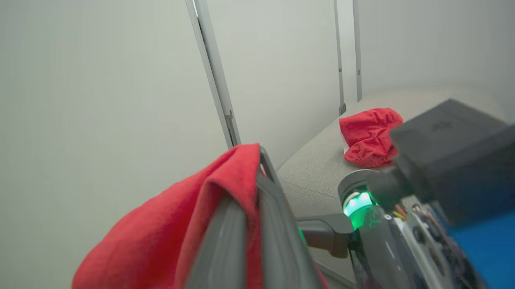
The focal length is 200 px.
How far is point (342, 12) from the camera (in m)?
1.34
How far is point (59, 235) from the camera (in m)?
0.42
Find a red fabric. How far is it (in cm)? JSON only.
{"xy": [365, 127], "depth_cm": 47.8}
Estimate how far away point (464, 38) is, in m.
0.93
